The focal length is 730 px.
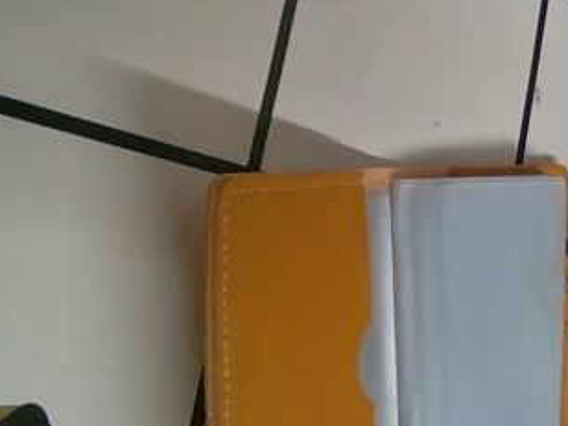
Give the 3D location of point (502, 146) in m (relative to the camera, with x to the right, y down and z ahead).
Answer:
(0.074, -0.023, 0.241)

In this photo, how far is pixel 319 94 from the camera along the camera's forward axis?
0.203 m

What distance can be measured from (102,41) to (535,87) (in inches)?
5.94

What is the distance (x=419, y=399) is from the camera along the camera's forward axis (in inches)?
8.29

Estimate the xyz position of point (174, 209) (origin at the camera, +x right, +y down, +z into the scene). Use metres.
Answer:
(-0.026, -0.001, 0.183)

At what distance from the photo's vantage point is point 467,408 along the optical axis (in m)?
0.219

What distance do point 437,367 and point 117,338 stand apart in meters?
0.092

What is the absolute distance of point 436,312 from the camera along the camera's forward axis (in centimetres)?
21.2

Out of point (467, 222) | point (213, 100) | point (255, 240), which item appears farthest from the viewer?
point (467, 222)

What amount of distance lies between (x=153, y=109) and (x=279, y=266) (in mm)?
48

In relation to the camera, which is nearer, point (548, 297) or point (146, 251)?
point (146, 251)

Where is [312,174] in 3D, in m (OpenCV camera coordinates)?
(0.007, -0.010, 0.180)

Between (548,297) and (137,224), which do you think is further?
(548,297)

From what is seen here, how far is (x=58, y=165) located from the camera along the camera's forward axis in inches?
6.66

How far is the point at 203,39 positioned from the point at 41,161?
0.160 feet

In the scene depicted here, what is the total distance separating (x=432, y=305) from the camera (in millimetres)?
211

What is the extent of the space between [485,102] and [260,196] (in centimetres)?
10.6

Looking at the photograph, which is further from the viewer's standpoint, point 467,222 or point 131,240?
point 467,222

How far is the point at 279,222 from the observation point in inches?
6.69

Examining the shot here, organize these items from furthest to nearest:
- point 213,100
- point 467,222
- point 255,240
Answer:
point 467,222, point 213,100, point 255,240

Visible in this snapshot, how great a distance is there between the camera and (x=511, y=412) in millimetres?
228

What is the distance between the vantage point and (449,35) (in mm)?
227
